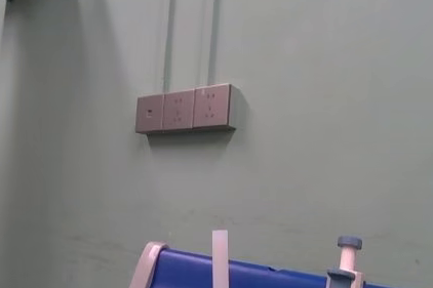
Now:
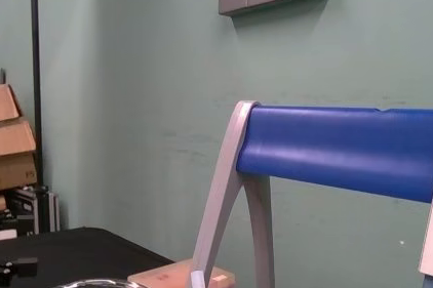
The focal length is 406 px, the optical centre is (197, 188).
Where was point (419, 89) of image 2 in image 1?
[308, 221]
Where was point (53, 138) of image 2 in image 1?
out of view
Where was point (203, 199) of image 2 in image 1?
out of view
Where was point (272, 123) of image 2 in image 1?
[179, 269]
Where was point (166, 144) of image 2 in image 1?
[74, 248]
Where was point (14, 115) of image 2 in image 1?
out of view
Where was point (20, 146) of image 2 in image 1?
out of view
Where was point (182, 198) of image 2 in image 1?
out of view
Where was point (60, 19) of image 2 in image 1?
out of view
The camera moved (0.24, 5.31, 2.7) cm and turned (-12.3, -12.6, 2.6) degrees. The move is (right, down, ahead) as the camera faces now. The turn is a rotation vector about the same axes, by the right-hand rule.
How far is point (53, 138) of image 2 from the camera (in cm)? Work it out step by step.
Same point in image 1: out of view, so can't triangulate
Depth by eye ≈ 180.5 cm
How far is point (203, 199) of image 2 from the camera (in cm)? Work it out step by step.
Same point in image 1: out of view, so can't triangulate
Depth by eye ≈ 106.6 cm
